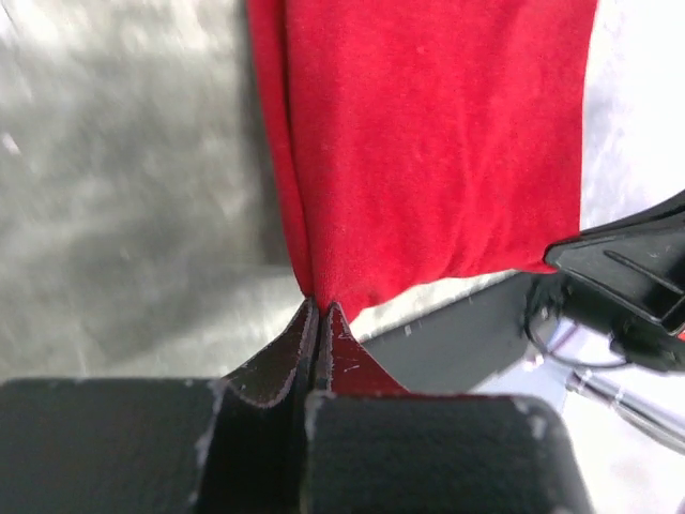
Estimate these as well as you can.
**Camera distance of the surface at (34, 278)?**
12.2 centimetres.

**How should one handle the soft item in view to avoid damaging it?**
Grip it gently and avoid pulling hard.

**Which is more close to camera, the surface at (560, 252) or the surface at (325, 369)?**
The surface at (325, 369).

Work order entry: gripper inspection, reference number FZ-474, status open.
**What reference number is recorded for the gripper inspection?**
FZ-474

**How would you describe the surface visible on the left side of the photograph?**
A mottled grey surface.

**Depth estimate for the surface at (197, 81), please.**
13.2 centimetres.

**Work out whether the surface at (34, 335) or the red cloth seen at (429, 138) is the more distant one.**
The red cloth seen at (429, 138).

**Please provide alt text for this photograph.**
A dark gripper pinches the edge of a red cloth while a second black gripper is near the cloth's right-hand corner.

